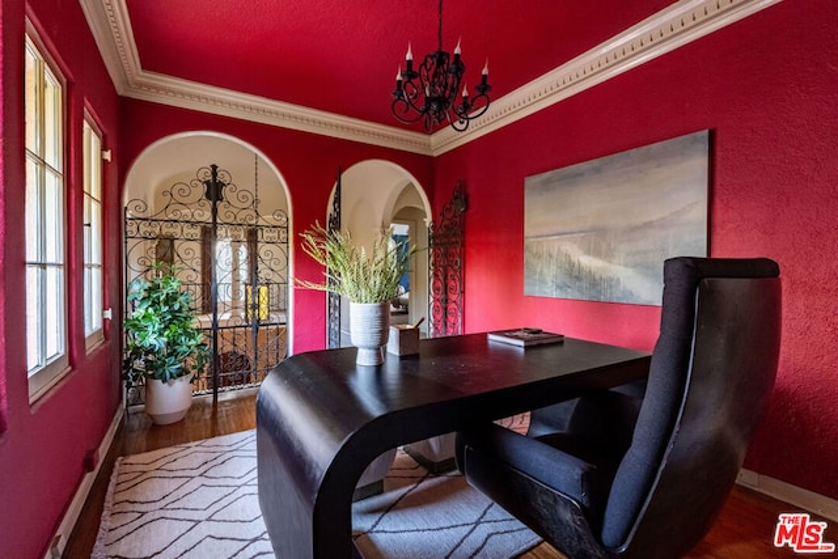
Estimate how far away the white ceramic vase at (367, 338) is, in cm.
147.6
